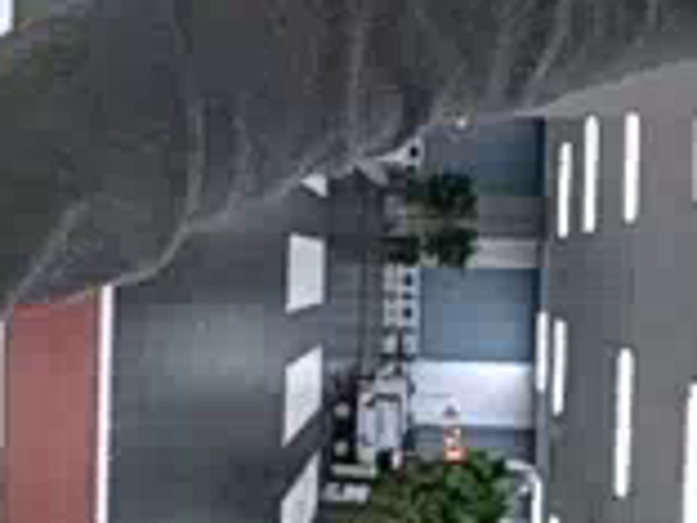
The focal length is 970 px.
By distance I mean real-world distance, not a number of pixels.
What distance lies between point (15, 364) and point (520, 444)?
7.47m

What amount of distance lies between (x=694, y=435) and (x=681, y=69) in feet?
15.01

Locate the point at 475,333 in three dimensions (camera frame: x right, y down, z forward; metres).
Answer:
(1.184, 0.680, 9.285)

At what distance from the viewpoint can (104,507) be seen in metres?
3.10

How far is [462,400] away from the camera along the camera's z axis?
9.35 m

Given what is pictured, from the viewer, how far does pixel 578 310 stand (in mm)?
8954

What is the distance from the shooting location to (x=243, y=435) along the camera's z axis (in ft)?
17.57

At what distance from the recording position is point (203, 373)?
4.41 meters

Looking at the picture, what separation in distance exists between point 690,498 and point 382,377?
3.38m

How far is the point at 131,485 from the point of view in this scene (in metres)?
3.40

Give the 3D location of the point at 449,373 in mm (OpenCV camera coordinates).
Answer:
(937, 1069, 9333)

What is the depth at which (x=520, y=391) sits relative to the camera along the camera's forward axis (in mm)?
9303

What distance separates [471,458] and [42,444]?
283.24 inches

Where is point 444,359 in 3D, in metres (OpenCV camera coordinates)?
(0.892, 0.939, 9.309)

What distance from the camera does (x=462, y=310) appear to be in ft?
30.57

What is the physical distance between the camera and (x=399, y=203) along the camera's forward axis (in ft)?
31.63
